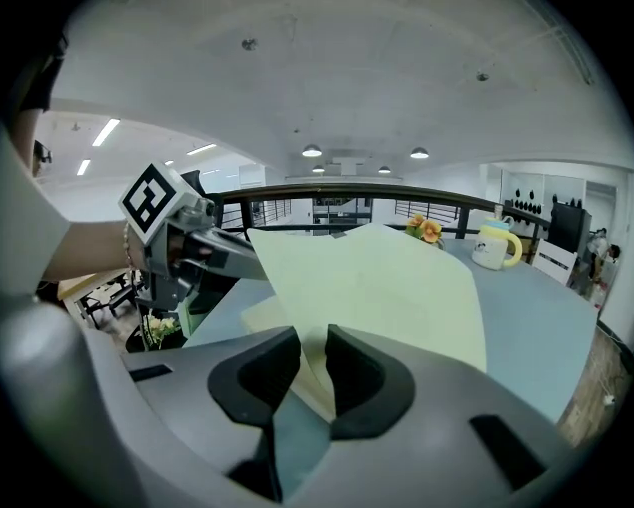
- Tell me the distance from the camera to the point at (347, 137). Tell me briefly.
- Around 13 ft.
- I want to know how far the point at (295, 150) is from the camera. Tell me briefly.
- Looks like 15 ft.
- Estimate how far from the lens the point at (263, 116) is. Tell me briefly.
- Close to 9 ft.
- Quick one: the point at (323, 147) or the point at (275, 136), which is farther out from the camera? Tell me briefly.
- Looks like the point at (323, 147).
- Is the point at (311, 132) farther from the camera than the point at (238, 125)? True or false?
- True.
- From the point at (238, 125), how far is the point at (295, 150)? Tell me briefly.
- Straight line: 8 ft.
